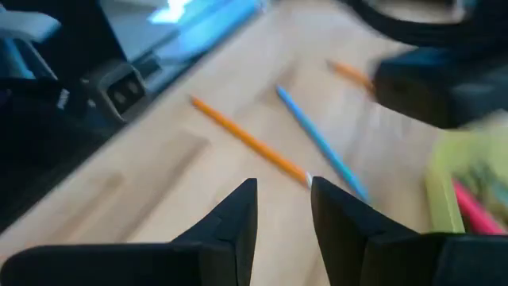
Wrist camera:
The approach-axis offset between the TCP and the orange pencil at pixel (x=250, y=139) is 0.137 m.
The arm's lateral step to align the jaws with the orange pencil at pixel (x=250, y=139) is 0.018 m to the left.
